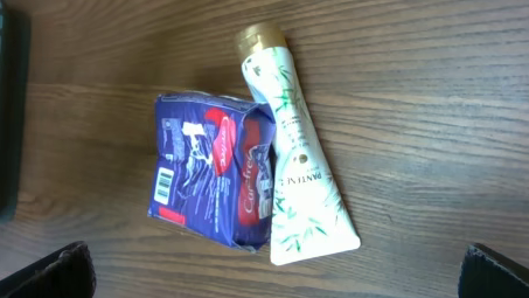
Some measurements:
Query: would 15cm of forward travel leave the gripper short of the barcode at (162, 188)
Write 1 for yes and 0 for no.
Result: 1
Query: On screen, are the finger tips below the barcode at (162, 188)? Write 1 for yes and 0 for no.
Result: 1
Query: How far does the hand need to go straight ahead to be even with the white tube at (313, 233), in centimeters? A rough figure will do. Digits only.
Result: 18
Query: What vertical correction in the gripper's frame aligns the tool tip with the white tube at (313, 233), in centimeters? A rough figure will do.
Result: down by 14
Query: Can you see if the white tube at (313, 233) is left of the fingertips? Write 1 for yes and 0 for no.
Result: 0
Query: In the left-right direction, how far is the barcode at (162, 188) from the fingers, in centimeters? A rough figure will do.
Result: left by 11
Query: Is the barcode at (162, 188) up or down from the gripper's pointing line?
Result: down
